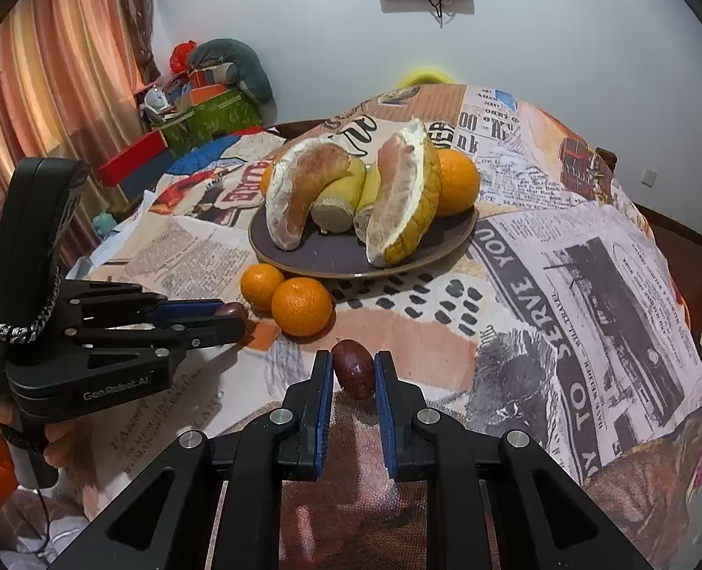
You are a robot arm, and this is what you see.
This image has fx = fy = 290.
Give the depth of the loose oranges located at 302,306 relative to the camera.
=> 168 millimetres.
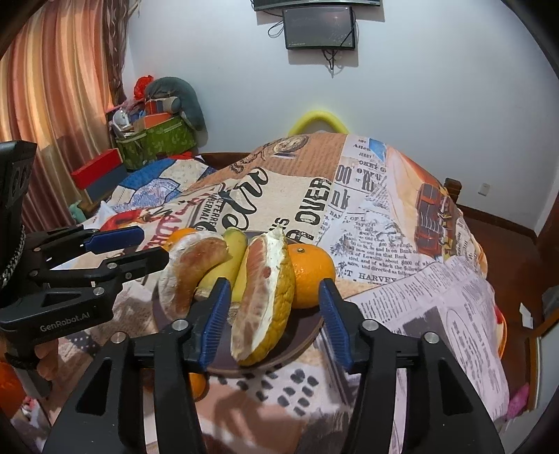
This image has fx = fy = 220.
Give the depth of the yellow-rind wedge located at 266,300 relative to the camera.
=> 151 millimetres.
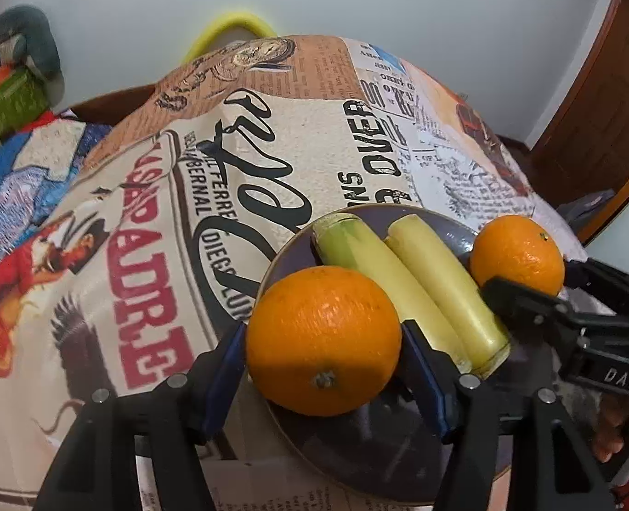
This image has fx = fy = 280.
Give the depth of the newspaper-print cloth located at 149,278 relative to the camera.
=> 144 millimetres.
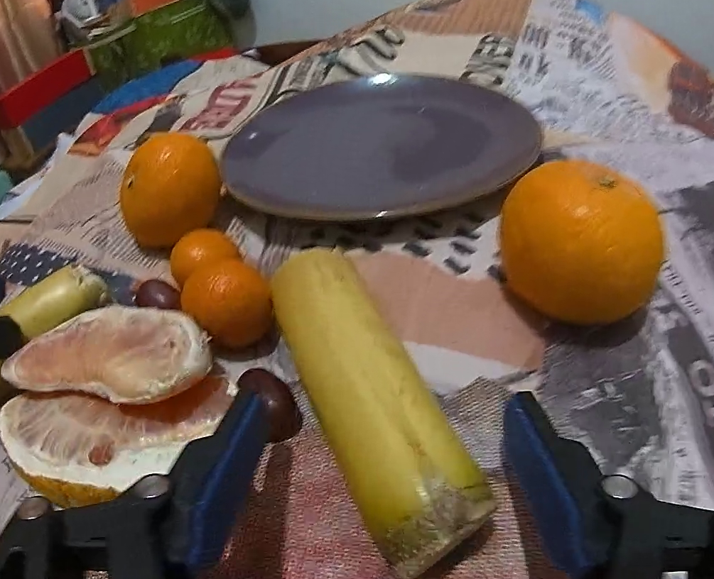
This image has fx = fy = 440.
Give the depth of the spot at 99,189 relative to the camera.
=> 272 millimetres.
